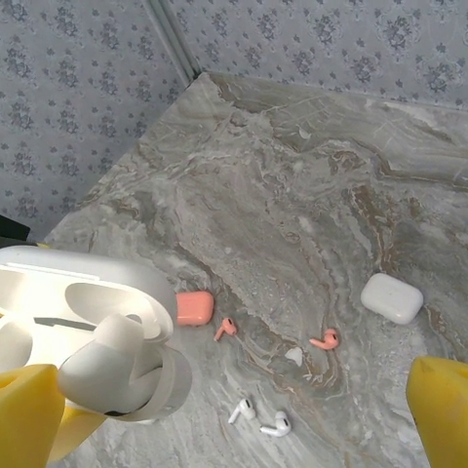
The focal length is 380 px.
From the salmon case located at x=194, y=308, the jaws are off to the right as seen in the photo.
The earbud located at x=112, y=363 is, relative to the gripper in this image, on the left.
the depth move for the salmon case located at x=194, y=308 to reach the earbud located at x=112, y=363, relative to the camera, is closer
